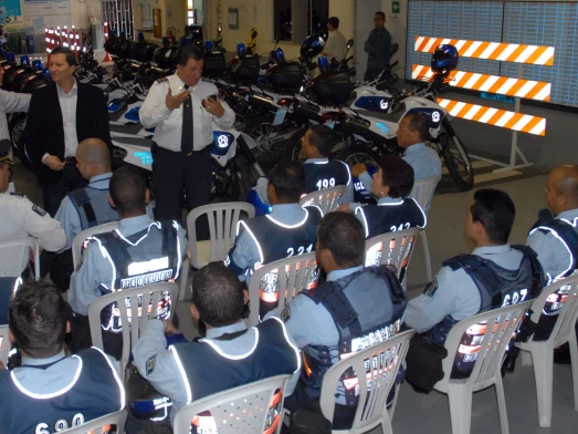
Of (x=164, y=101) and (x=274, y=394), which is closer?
(x=274, y=394)

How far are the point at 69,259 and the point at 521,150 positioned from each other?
5.90 m

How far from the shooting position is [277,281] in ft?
9.60

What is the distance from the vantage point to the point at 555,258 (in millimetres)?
2960

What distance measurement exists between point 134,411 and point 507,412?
185 centimetres

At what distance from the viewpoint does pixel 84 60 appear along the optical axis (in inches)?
364

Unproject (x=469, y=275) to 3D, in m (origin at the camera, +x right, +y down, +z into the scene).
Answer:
(0.68, 0.22, 2.58)

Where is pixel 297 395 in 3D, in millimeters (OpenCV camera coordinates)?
(31, 642, 2432)

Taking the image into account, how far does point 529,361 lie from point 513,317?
1230mm

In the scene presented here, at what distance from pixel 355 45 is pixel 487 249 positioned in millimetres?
8594

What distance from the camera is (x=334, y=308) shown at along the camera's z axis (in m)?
2.25

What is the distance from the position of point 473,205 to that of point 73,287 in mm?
1655

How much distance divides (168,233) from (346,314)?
2.93 ft

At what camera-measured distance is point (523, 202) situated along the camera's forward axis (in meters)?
6.37

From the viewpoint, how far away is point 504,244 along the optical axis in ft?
8.77

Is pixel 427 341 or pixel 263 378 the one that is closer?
pixel 263 378

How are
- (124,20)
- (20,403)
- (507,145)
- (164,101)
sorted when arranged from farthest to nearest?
(124,20) > (507,145) > (164,101) > (20,403)

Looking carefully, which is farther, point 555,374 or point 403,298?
point 555,374

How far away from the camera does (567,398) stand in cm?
330

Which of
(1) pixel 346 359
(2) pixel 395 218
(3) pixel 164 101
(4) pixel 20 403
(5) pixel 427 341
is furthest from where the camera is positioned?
(3) pixel 164 101

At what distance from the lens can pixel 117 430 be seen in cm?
192

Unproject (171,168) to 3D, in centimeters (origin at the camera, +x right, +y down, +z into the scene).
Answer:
(-74, -31, 421)

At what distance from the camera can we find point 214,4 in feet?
54.1
